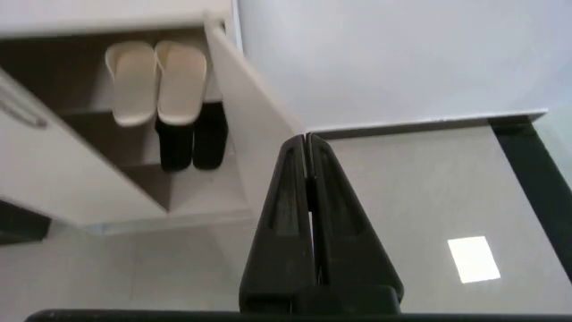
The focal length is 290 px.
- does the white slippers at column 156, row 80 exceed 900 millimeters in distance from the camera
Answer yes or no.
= no
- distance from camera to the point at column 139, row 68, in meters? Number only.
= 0.574
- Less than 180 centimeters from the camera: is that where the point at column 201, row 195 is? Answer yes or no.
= yes
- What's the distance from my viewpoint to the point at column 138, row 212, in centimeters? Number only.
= 92.7
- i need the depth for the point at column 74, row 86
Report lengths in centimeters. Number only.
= 57.5
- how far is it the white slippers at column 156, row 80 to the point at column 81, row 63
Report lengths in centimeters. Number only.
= 16.7
